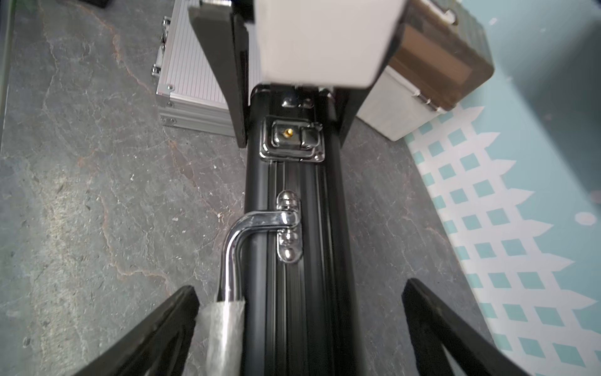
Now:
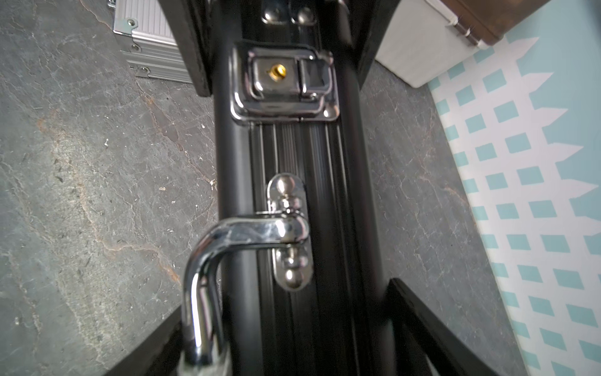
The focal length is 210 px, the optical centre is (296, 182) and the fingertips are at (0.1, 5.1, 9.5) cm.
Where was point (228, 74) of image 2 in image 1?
[259, 133]
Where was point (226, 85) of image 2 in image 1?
[257, 138]
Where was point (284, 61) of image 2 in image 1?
[292, 127]
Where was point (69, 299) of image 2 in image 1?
[78, 321]
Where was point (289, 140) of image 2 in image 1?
[292, 172]
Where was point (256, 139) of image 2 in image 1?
[272, 170]
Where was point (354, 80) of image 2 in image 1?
[336, 139]
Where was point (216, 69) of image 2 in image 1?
[251, 130]
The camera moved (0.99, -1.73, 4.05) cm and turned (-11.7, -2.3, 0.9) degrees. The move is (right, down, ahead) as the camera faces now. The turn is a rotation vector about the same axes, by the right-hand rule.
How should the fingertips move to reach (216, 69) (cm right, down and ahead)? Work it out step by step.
In image 1: (251, 130)
Lens distortion: small
Corrected for the turn = (251, 130) rotated by (11.7, 2.3, -0.9) degrees = (256, 83)
Parallax in x = 256 - 216 = 40 px
Pixels from centre = 256 - 296 = -40 px
Depth = (focal length · move right - pixels from centre · move ahead) / parallax = (210 · 0.99 - (-40) · 4.05) / 40 = (207.9 - (-162)) / 40 = 369.9 / 40 = 9.2 cm
Right of the camera ≈ -3.5 cm
Down from the camera ≈ -4.6 cm
From the fingertips = (right, down, depth) - fingertips = (-3.5, -4.6, 9.2) - (0.1, 5.1, 9.5) = (-3.6, -9.7, -0.3) cm
Between the fingers? no
